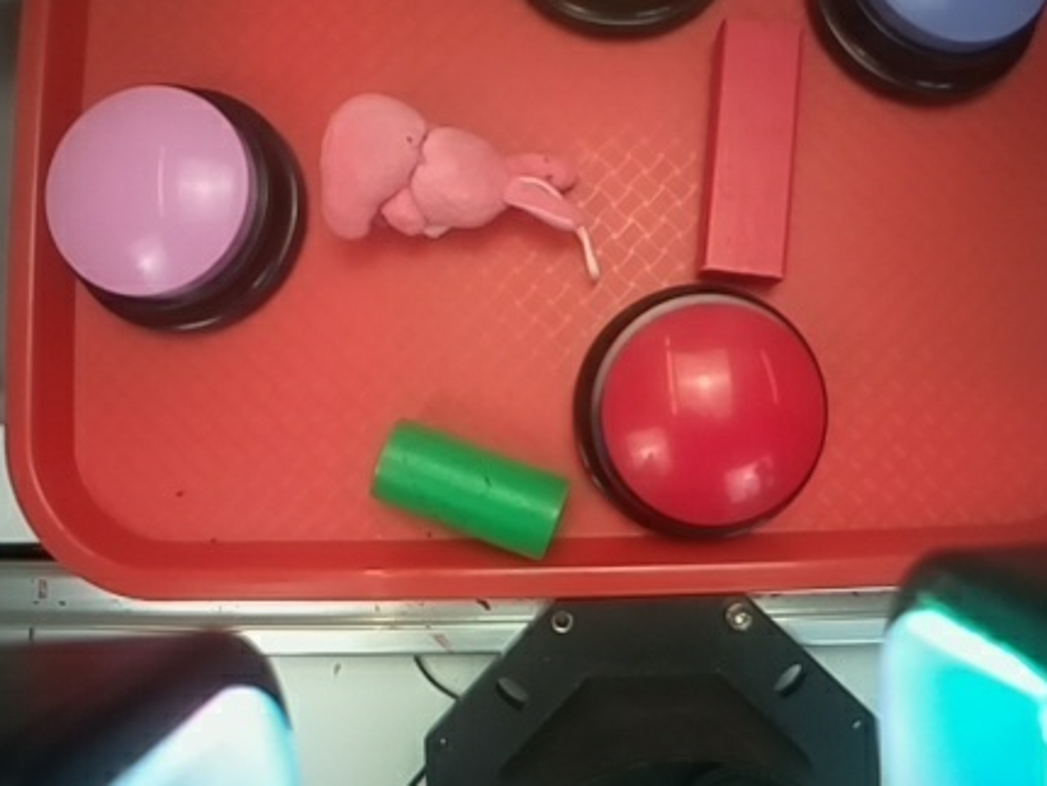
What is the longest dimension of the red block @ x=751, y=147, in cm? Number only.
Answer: 9.3
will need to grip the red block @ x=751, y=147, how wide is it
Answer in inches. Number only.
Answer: 1.1
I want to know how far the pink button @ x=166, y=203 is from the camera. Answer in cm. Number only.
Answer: 25.3
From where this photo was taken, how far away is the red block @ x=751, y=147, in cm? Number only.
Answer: 27.6
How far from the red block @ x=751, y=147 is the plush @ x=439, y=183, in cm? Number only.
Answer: 10.7
